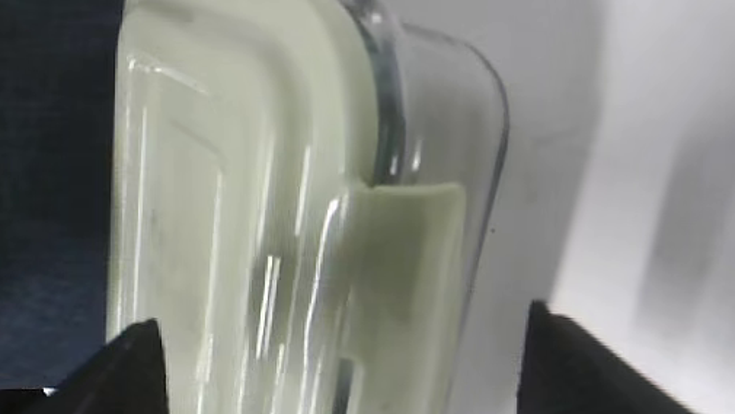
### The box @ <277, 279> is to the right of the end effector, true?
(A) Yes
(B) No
(B) No

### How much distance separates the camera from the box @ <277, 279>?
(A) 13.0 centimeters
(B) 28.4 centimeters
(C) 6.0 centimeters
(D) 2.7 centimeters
(A) 13.0 centimeters

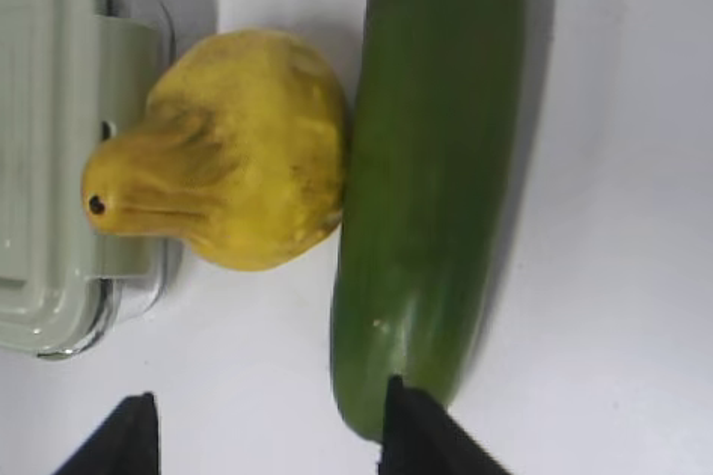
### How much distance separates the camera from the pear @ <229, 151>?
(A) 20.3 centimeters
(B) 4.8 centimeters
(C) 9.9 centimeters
(A) 20.3 centimeters

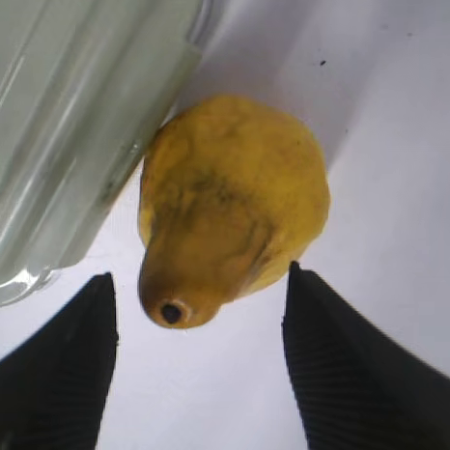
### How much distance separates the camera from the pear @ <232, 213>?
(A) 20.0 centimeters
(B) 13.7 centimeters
(B) 13.7 centimeters

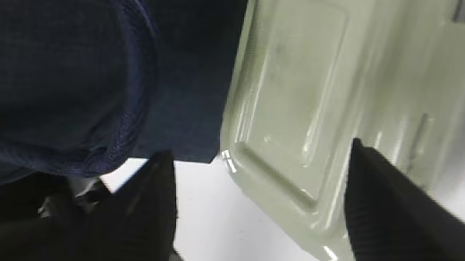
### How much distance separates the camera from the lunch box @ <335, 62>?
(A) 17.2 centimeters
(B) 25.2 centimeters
(A) 17.2 centimeters

